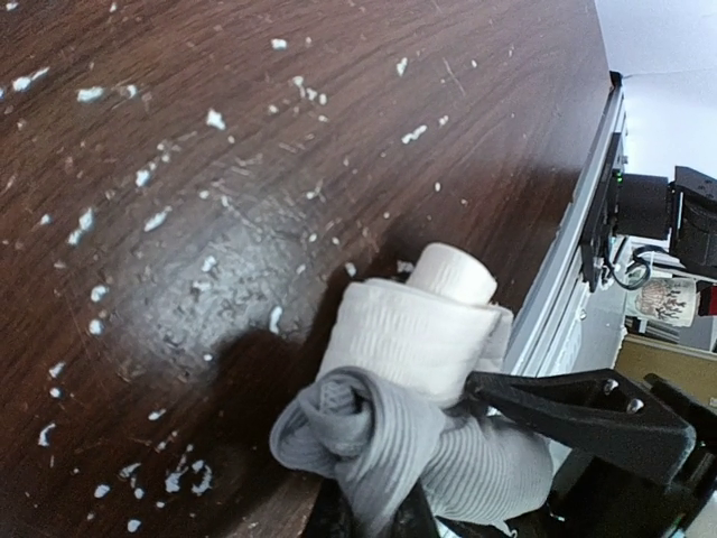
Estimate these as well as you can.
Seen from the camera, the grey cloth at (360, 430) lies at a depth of 0.071m.
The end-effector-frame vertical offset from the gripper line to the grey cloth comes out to 0.029m up.
